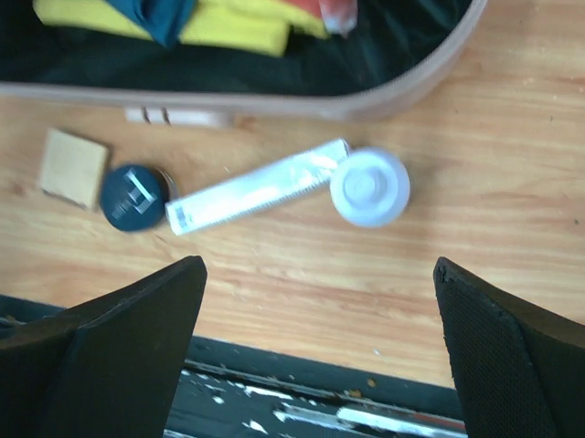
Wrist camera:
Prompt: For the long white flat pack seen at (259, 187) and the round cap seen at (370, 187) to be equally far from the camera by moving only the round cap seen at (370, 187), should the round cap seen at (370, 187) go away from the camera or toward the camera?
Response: Away from the camera.

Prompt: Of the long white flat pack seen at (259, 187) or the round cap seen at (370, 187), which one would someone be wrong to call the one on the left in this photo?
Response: The round cap.

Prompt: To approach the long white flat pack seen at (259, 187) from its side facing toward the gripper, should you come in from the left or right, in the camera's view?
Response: Right.

